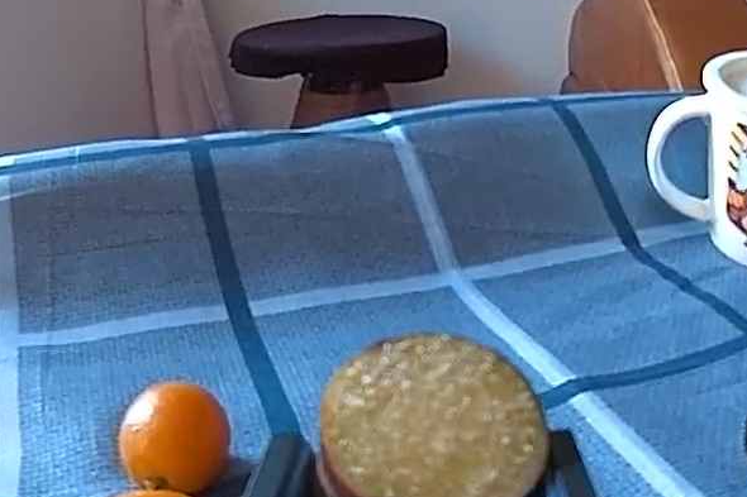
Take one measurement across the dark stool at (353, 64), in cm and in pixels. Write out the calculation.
Actual span ≈ 50.4 cm
Edges: (261, 78), (447, 50)
Span in pixels = √((447 - 261)² + (78 - 50)²) = 188 px
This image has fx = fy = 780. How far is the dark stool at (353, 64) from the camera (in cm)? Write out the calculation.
Depth = focal length · actual span / span in pixels = 780 · 50.4 / 188 = 209.1 cm
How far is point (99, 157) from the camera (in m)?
0.366
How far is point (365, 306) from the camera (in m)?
0.349
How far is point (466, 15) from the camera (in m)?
2.389
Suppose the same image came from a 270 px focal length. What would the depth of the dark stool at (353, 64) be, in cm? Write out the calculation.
Depth = focal length · actual span / span in pixels = 270 · 50.4 / 188 = 72.4 cm
